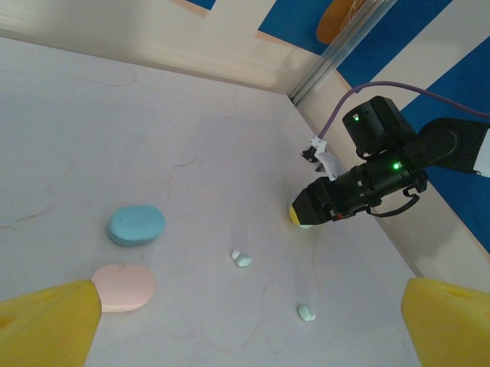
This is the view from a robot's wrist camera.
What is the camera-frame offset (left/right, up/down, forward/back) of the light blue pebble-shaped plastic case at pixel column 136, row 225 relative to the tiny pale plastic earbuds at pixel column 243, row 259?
113 mm to the left; 55 mm up; 71 mm back.
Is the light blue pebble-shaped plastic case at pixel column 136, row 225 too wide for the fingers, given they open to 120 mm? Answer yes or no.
No.
